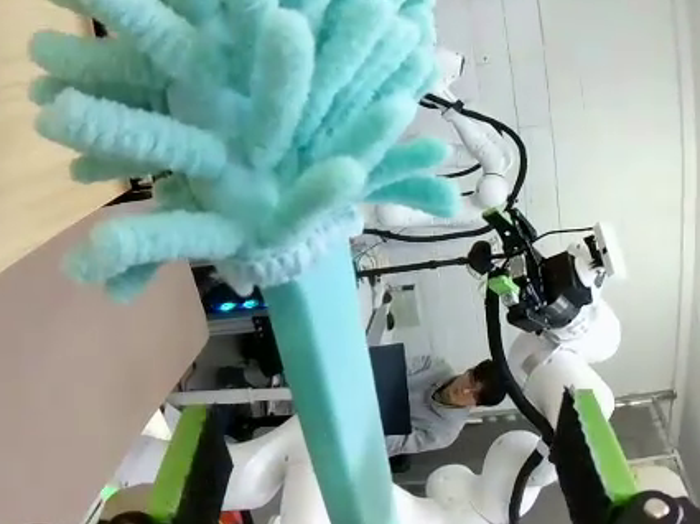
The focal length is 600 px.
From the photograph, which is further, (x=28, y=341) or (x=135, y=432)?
(x=135, y=432)

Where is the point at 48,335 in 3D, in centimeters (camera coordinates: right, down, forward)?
(-35.4, 8.5, 63.8)

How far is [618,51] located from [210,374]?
270.5 centimetres

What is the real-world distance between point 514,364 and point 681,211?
3.032 m

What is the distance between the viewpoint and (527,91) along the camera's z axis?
124.23 inches

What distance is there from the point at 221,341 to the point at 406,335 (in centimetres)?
104.4

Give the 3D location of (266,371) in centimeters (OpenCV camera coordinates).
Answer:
(-39.0, 50.3, 271.7)

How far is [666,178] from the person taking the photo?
3189mm

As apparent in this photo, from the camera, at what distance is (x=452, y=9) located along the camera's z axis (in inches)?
119.43

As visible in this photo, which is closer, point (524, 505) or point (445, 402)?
point (524, 505)

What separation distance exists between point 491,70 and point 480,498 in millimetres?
2671

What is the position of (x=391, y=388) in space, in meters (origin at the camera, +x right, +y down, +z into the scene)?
(0.148, 0.461, 2.155)

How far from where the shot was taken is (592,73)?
3.036 metres

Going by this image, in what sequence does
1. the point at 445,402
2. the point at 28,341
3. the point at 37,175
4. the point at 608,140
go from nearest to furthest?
the point at 37,175
the point at 28,341
the point at 445,402
the point at 608,140

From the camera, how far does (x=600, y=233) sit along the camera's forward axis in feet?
2.319

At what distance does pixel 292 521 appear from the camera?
0.825 m

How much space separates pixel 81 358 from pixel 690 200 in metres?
3.513

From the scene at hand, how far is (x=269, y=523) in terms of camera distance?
4.015 ft

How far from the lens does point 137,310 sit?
2.724ft

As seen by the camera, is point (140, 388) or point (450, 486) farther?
point (450, 486)

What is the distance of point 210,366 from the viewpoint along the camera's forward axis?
259.2 centimetres

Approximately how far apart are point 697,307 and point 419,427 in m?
2.099

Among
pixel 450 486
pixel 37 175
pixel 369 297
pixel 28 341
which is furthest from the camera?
pixel 369 297
